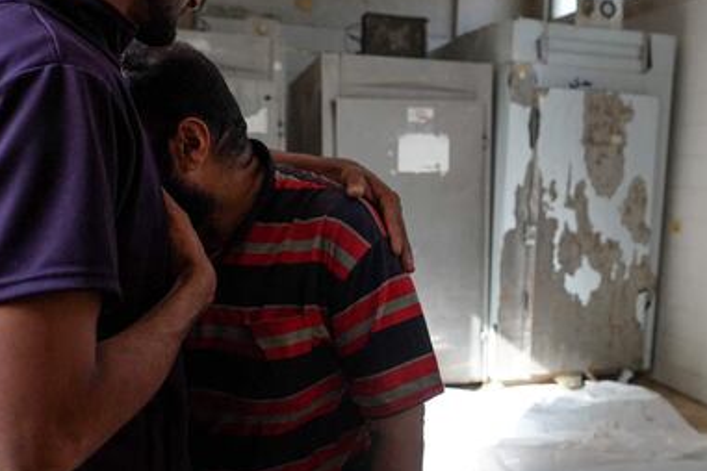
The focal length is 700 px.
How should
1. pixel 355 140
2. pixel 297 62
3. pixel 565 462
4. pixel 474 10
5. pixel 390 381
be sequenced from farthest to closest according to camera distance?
1. pixel 474 10
2. pixel 297 62
3. pixel 355 140
4. pixel 565 462
5. pixel 390 381

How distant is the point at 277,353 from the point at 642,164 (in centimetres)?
343

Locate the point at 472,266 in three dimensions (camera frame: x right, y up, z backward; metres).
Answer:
(0.68, -0.17, -3.90)

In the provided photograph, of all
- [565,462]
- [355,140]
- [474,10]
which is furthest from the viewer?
[474,10]

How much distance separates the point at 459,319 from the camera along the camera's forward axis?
391cm

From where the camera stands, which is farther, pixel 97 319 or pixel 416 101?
pixel 416 101

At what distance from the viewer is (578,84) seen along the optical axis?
3762 mm

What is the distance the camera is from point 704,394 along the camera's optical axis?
3693 mm

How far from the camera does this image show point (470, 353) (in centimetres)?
395

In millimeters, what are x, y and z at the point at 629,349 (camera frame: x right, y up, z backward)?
(1661, -690, -3975)

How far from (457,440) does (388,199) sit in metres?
2.27

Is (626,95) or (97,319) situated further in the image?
(626,95)

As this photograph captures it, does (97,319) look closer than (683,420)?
Yes

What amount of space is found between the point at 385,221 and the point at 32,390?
0.58 m

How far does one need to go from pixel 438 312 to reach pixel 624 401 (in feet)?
3.66

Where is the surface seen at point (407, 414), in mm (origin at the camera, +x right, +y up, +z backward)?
(75, -239, -935)

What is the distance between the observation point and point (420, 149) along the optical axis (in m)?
3.79

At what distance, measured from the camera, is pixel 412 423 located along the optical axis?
37.0 inches

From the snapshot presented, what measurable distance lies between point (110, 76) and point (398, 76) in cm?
315

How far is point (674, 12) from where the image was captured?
13.0ft

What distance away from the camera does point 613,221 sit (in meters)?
3.86

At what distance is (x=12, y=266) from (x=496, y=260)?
3430mm

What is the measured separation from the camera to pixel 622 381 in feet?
12.9
